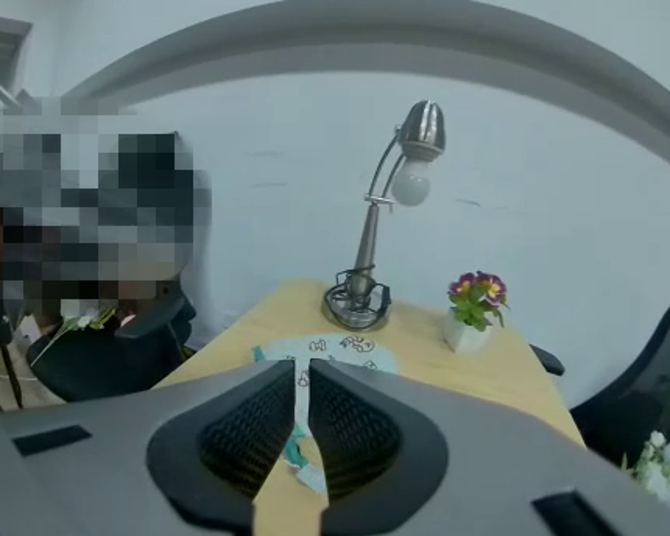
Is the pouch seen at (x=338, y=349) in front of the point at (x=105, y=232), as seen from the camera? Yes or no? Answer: No.
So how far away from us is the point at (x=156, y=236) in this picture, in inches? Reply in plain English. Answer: Roughly 4.5 in from the viewpoint.
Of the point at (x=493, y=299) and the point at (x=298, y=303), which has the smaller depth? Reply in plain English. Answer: The point at (x=493, y=299) is the nearer one.
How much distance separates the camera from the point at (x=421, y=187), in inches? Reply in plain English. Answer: Approximately 10.6 in.
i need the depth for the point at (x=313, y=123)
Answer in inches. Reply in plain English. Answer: About 25.1 in.
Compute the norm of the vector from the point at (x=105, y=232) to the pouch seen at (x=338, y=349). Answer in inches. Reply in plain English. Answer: They're about 11.7 in apart.
